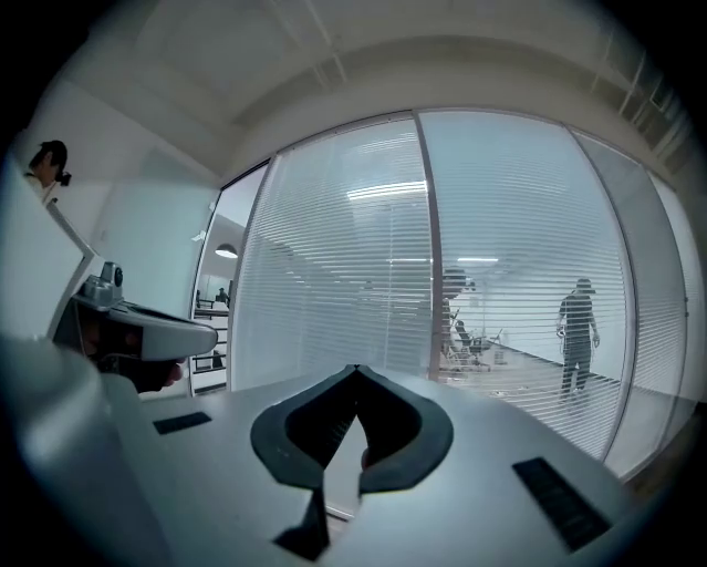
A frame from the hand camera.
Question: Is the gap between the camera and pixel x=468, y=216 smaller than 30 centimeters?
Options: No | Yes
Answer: No

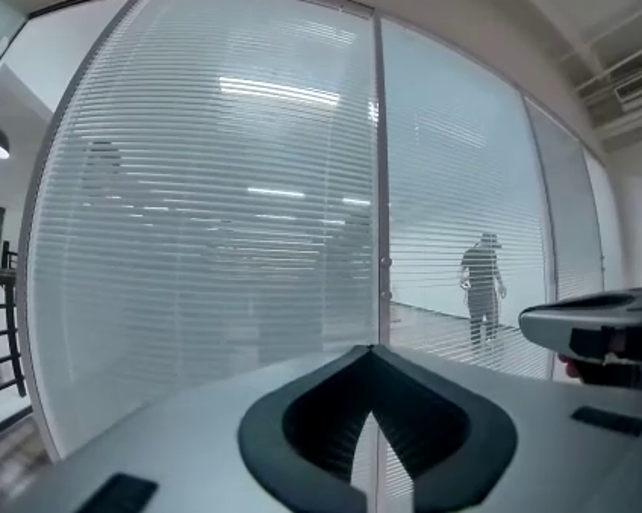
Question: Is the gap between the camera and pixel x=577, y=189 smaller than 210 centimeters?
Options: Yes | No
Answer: Yes

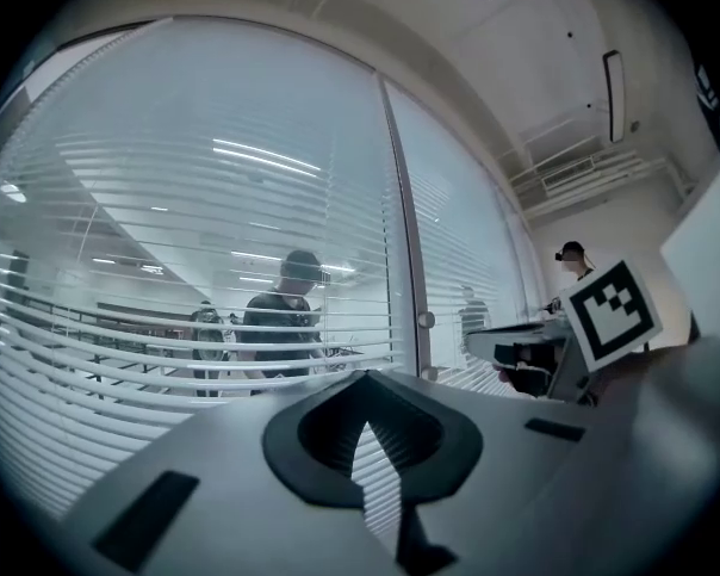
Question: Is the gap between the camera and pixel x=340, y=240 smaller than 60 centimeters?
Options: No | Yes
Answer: Yes

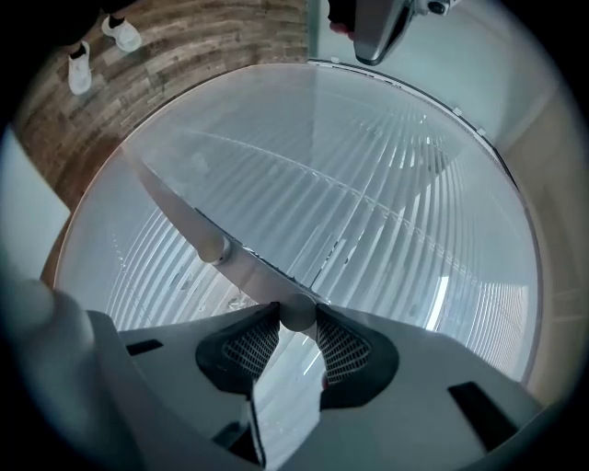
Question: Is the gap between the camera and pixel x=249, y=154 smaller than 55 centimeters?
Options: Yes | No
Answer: Yes

